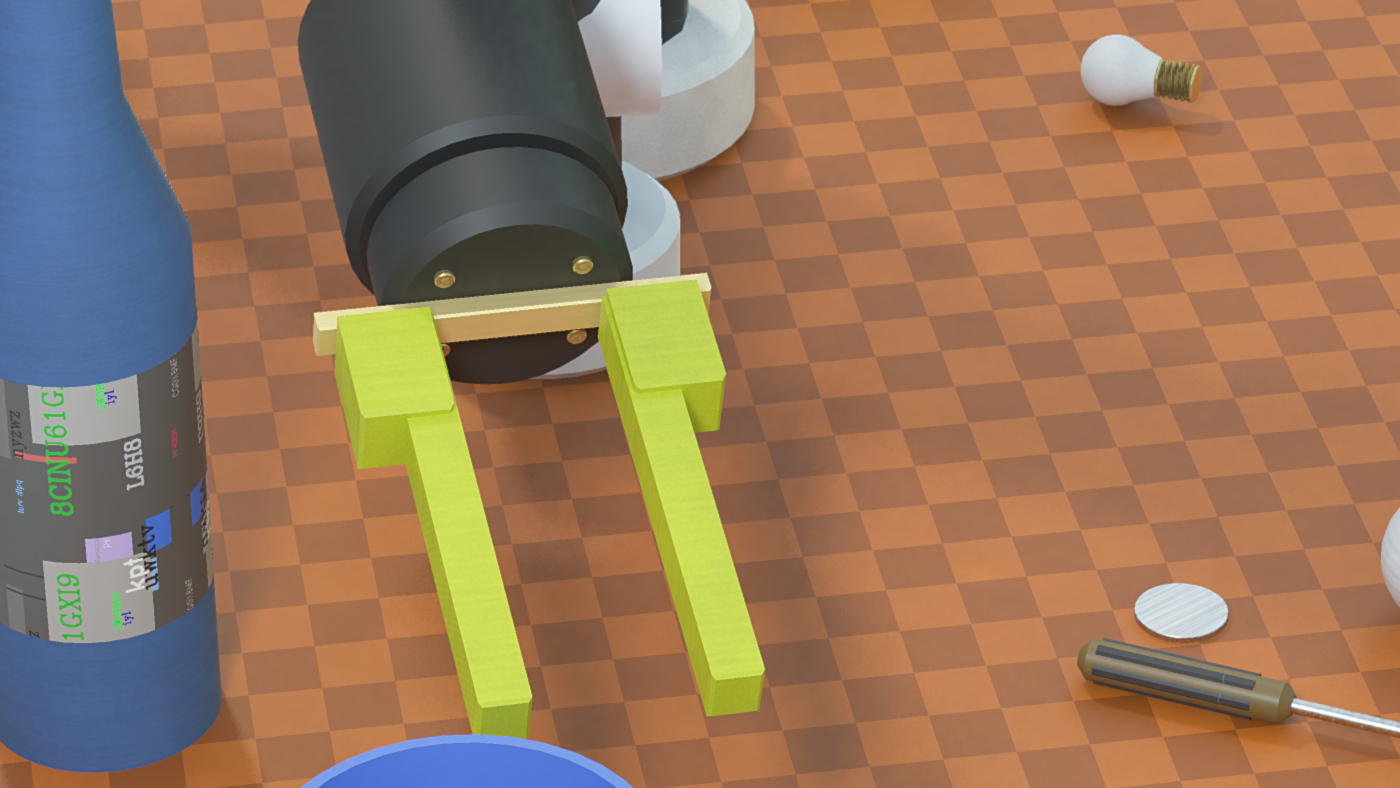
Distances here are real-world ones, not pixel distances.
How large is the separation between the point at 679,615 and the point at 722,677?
0.033m

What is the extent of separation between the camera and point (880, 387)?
58.51 inches

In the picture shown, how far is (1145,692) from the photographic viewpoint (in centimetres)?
135.9

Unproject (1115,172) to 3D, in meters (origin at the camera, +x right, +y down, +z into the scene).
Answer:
(0.124, -0.066, 1.585)

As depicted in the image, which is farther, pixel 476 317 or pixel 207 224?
pixel 207 224

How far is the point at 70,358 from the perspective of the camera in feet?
4.168

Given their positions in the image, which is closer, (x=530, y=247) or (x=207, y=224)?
(x=530, y=247)

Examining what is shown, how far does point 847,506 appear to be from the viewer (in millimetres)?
1436

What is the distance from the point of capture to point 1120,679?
1358mm

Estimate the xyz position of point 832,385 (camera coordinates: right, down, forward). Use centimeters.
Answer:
(3.7, -0.2, 148.7)

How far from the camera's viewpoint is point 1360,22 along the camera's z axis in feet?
5.455

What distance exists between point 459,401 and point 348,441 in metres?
0.036

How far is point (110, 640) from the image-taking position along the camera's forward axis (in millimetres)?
1316

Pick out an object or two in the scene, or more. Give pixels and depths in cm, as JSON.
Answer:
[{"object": "coin", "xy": [1181, 613], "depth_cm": 139.0}]

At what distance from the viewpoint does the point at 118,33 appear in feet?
5.447

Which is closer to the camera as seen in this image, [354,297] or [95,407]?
[95,407]

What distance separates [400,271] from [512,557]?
158mm
